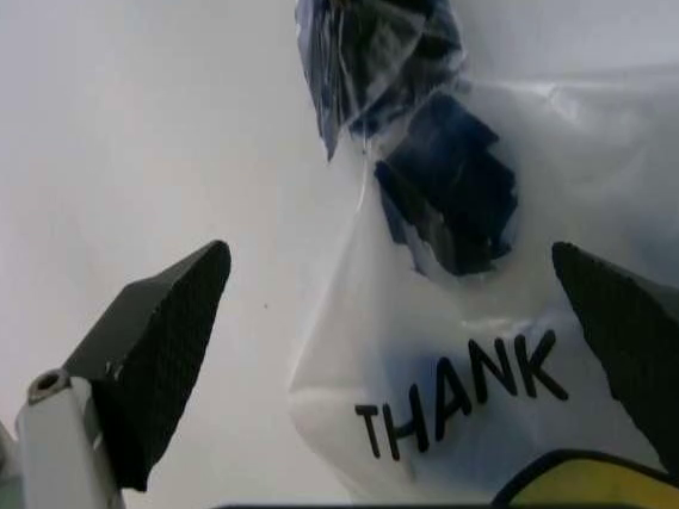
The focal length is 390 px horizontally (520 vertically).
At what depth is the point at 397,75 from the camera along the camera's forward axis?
120 mm

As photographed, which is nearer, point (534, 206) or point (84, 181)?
point (534, 206)

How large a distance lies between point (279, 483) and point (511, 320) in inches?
8.02

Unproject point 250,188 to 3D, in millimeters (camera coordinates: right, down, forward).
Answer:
(-47, -26, 202)

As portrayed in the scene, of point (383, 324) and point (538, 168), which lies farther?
point (383, 324)

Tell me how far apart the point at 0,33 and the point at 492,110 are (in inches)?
13.53

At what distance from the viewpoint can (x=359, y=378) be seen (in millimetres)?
189

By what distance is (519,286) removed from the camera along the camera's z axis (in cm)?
13.2

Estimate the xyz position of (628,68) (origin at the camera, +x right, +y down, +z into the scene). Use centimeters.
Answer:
(8.3, -4.0, 10.7)

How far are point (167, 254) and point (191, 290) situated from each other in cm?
18.2

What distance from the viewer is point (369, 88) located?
0.409 feet

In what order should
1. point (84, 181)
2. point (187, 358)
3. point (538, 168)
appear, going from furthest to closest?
point (84, 181) → point (538, 168) → point (187, 358)

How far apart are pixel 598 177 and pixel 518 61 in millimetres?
37

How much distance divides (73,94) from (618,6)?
30.1 centimetres

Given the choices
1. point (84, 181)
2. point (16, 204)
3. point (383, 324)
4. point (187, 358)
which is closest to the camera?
point (187, 358)

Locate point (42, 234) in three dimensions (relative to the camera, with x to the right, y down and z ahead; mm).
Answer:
(-271, -14, 355)

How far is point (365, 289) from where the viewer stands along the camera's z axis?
17.3 cm

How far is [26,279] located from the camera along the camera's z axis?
0.412 m

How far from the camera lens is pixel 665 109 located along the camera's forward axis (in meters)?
0.104

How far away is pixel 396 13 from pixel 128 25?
0.168 m

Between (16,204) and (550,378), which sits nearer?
(550,378)

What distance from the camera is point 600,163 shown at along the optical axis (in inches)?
4.49

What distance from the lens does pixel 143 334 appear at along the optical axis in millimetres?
79
